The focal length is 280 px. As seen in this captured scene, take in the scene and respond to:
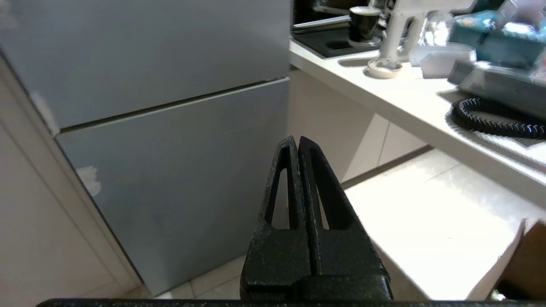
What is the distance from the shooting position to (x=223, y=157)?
0.811m

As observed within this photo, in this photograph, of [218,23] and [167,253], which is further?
[167,253]

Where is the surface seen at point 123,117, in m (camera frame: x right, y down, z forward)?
(-0.341, -0.078, 0.618)

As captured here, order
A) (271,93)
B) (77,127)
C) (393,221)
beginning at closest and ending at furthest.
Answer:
(77,127)
(271,93)
(393,221)

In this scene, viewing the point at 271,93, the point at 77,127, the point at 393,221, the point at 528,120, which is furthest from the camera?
the point at 393,221

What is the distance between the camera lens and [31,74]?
19.54 inches

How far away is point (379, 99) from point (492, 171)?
0.236m

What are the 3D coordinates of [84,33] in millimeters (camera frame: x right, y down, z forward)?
(-347, -216, 499)

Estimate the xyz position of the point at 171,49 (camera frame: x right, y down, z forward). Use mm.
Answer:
(-222, -218, 587)

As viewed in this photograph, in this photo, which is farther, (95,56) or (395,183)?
(395,183)

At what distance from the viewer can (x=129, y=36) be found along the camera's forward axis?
1.762ft

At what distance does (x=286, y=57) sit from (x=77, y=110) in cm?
49.4

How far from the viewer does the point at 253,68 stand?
2.316ft

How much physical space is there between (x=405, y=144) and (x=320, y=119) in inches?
26.62

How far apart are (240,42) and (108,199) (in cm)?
51.3

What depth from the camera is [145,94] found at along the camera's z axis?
1.996ft

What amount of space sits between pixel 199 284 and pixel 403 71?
3.276ft

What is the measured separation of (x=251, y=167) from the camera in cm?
88.8

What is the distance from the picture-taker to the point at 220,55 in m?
0.645

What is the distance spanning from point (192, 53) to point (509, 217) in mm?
1575

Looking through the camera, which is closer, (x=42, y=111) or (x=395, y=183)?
(x=42, y=111)

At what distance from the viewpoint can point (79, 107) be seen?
560 millimetres

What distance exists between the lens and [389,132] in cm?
133.0
